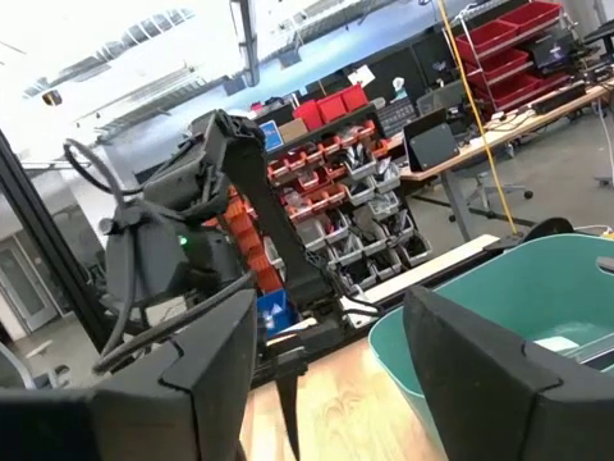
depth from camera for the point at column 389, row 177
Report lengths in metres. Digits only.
2.33
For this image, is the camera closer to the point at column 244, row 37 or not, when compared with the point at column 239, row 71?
yes
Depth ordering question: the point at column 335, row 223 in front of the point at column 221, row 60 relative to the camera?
yes
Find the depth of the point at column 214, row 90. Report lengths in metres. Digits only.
4.94
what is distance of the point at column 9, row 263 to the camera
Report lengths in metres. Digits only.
4.31
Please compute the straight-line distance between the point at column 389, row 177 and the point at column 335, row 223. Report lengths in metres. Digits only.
0.40
